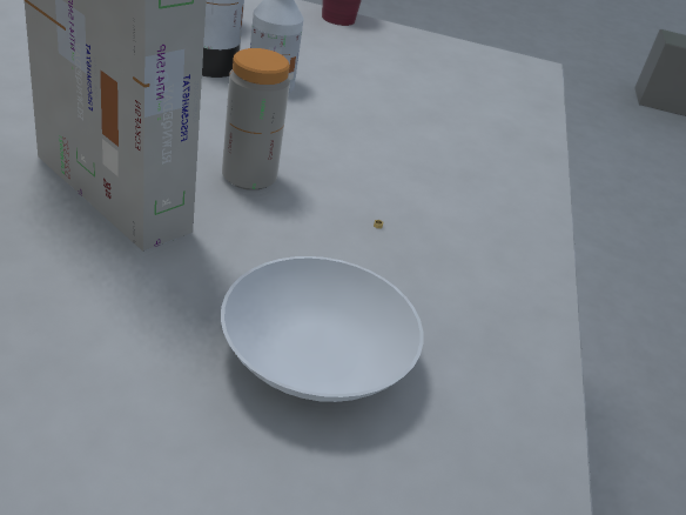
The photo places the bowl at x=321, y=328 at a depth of 67.4 centimeters.
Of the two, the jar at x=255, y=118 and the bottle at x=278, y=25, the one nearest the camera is the jar.
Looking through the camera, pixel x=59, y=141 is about 76.8 centimeters away.
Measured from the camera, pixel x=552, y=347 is 71.2 centimeters away.
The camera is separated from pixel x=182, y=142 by 68.4 centimeters.
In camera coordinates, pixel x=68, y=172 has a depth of 77.7 centimeters.
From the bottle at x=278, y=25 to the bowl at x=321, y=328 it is 46.6 centimeters.
